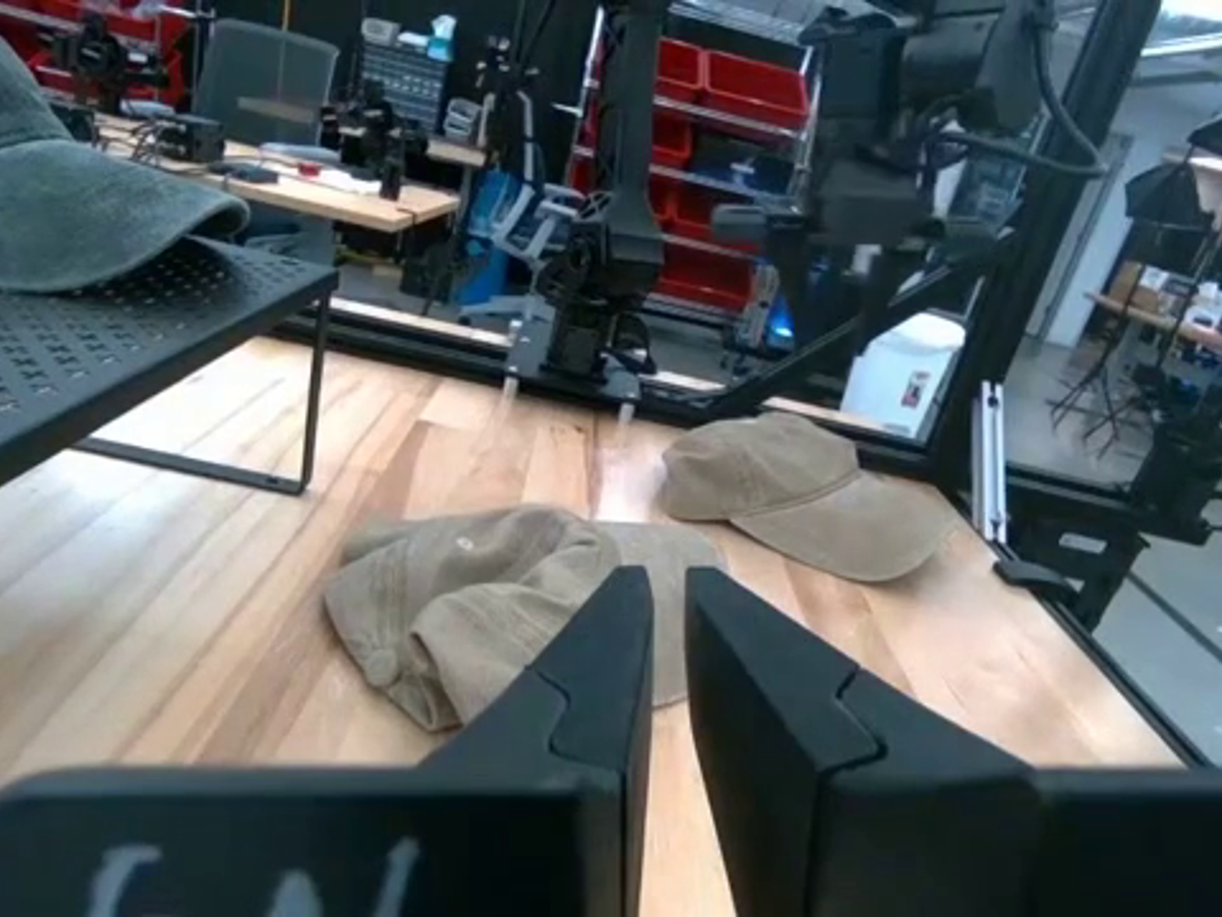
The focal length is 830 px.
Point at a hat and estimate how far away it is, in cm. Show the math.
Position in the image: (770, 475)
Opposite edges: (673, 445), (942, 539)
Size in the image = √((942 − 673)² + (539 − 445)²) = 285 px
Real size ≈ 19.8 cm
Distance from the camera = focal length × real size / size in the image = 830 × 19.8 / 285 = 57.7 cm
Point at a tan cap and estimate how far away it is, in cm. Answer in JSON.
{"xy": [515, 584], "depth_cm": 36.6}
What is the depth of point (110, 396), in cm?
24.3
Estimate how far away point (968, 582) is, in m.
0.596
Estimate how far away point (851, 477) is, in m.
0.595
